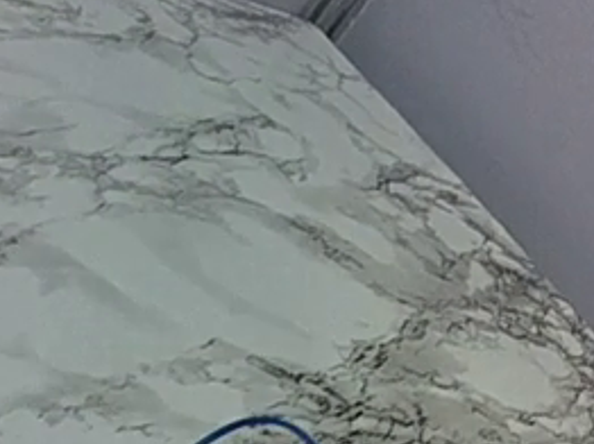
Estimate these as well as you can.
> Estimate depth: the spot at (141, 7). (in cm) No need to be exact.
The camera is 45 centimetres from the spot at (141, 7).
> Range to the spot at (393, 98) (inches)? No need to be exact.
26 inches, roughly.
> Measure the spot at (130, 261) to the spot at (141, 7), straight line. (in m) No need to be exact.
My estimate is 0.24 metres.
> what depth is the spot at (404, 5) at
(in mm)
It's roughly 649 millimetres from the lens.
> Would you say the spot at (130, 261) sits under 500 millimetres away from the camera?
yep
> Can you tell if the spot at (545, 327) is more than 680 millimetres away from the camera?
nope
